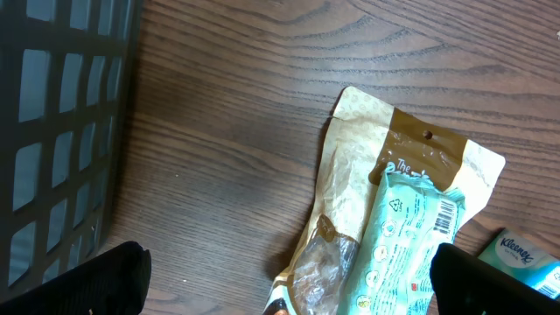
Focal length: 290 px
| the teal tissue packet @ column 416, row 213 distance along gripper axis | 9.8 centimetres. |
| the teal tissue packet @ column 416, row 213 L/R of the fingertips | Right. |
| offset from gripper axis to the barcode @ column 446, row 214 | Right by 12.6 centimetres, down by 6.1 centimetres. |
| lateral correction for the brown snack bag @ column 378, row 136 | Right. |
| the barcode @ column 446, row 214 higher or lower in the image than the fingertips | Higher. |
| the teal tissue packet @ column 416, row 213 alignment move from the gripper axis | Right by 10.0 centimetres, down by 5.5 centimetres. |
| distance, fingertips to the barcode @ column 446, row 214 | 17.4 centimetres. |
